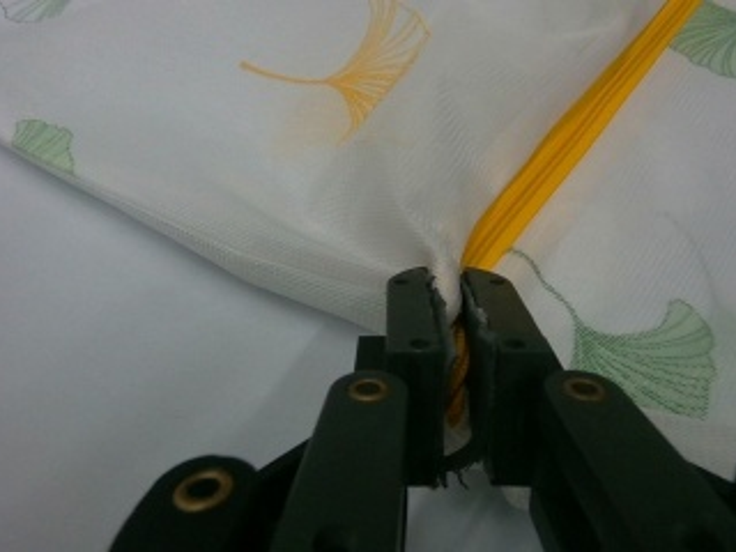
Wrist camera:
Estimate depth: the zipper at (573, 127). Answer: 15.1 centimetres
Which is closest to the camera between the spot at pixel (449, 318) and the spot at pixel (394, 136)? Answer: the spot at pixel (449, 318)
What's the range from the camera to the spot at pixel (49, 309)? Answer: 13.1 centimetres
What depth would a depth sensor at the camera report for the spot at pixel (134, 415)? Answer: 11.6 centimetres
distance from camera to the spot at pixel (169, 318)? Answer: 12.8 centimetres
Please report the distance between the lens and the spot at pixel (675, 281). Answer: 10.5 centimetres
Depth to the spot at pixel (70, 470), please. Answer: 11.0 centimetres
